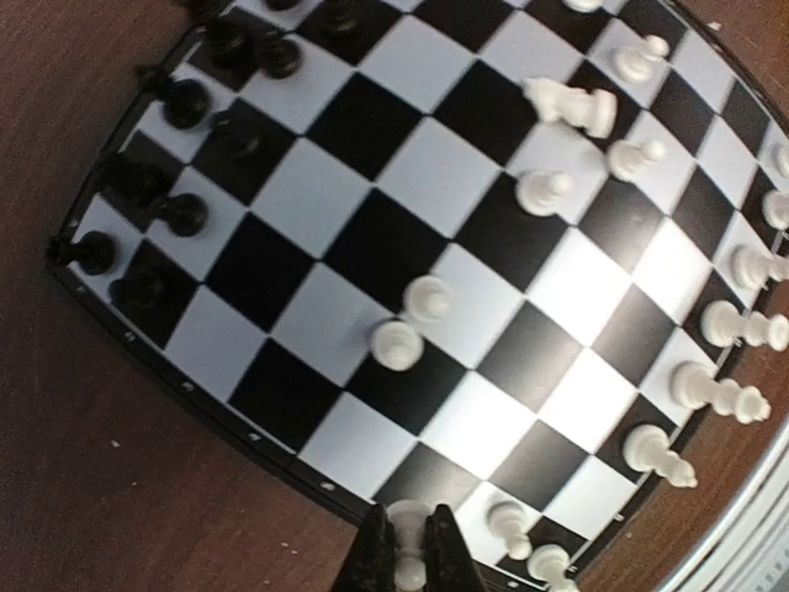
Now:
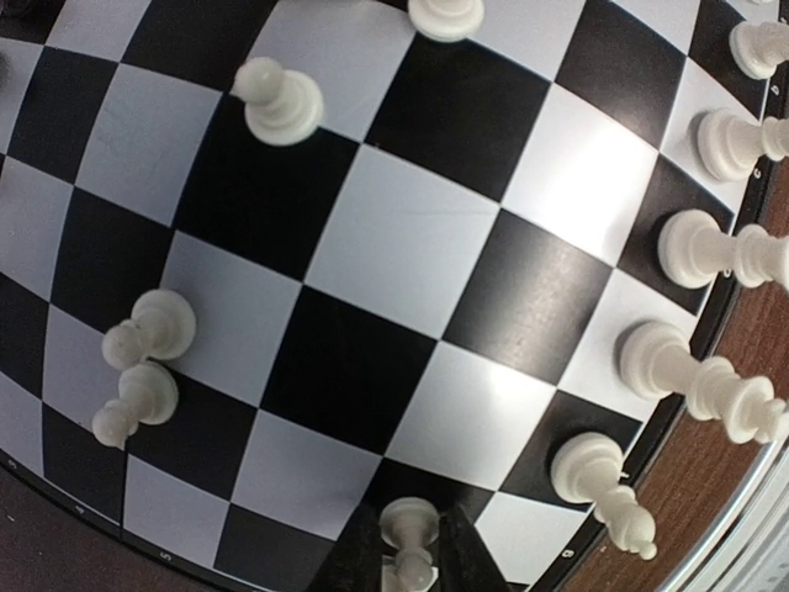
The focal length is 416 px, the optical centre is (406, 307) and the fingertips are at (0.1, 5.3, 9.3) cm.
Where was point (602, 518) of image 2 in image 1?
[659, 471]
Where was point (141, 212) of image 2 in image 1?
[426, 220]
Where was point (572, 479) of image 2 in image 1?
[638, 449]
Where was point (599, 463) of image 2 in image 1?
[656, 441]
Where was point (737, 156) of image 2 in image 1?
[755, 274]
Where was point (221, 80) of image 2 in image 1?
[502, 161]
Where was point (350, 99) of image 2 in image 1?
[572, 199]
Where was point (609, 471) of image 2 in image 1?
[662, 445]
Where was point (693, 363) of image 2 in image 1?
[716, 384]
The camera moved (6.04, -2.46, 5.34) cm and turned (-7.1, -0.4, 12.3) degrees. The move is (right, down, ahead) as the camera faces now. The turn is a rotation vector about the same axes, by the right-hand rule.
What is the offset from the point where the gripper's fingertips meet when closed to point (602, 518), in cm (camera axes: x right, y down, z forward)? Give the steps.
Same point in image 1: (659, 471)
Lens distortion: significant, but it mostly cancels in the depth
With the camera's turn undone = (659, 471) rotated by (7.1, 0.4, -12.3) degrees = (678, 360)
Parallax in y = 360 - 518 = -158 px
Pixels from centre = 360 - 307 = 53 px
Depth = (focal length × move down - pixels from centre × move ahead) / parallax = (416 × (-2.46) - 53 × 5.34) / (-158) = (-1023.36 - 283.02) / (-158) = -1306.38 / (-158) = 8.3 cm
Right of the camera ≈ 4.6 cm
Down from the camera ≈ 5.0 cm
From the fingertips = (right, down, depth) - fingertips = (4.6, 5.0, 8.3) - (0.1, 5.3, 9.3) = (4.5, -0.3, -1.0) cm
Between the fingers? maybe
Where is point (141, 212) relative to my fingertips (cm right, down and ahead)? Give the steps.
Same point in image 1: (426, 220)
Lens distortion: too large to triangulate
Depth ≈ 7.9 cm
Right of the camera ≈ -6.0 cm
Down from the camera ≈ -2.1 cm
From the fingertips = (right, down, depth) - fingertips = (-6.0, -2.1, 7.9) - (0.1, 5.3, 9.3) = (-6.1, -7.4, -1.4) cm
Between the fingers? no
